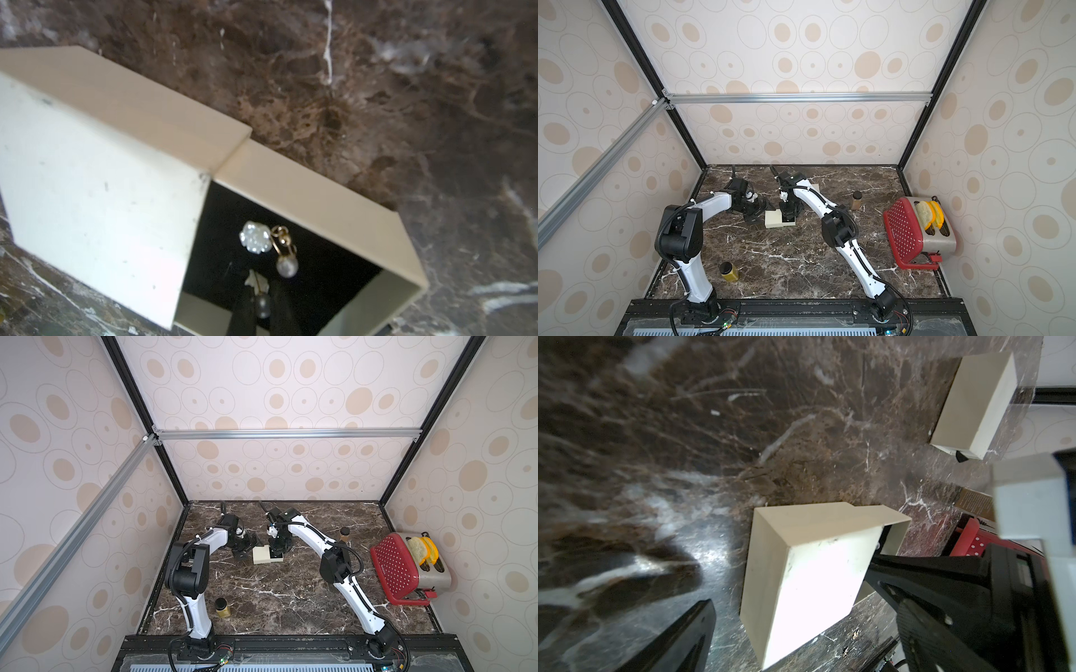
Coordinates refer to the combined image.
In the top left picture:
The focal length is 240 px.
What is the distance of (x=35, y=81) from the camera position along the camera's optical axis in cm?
6.6

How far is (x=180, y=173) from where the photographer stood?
63mm

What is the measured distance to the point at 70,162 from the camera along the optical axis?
2.80 inches

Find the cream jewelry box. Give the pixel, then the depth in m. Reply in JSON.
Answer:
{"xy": [89, 190], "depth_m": 0.074}

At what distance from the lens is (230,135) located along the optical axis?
3.21 inches

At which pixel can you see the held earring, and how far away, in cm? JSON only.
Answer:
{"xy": [262, 305], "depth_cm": 8.9}

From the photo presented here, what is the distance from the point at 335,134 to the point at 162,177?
0.197ft

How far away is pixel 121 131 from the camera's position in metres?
0.063

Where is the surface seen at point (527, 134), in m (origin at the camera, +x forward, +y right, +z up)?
(0.074, 0.079, 0.010)

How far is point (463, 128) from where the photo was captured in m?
0.077

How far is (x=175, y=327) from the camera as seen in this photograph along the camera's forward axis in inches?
6.64

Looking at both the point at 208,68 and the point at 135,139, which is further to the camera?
the point at 208,68

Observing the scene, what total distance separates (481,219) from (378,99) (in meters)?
0.057

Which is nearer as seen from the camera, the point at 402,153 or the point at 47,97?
the point at 47,97

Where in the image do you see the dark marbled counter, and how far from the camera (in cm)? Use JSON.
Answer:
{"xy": [402, 62], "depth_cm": 7.4}

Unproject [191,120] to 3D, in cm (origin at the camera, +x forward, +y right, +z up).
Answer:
(8.1, -2.7, 1.6)

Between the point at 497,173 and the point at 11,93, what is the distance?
0.152m

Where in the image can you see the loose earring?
(256, 242)

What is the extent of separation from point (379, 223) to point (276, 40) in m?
0.067

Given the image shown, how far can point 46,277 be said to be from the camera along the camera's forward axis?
187 millimetres
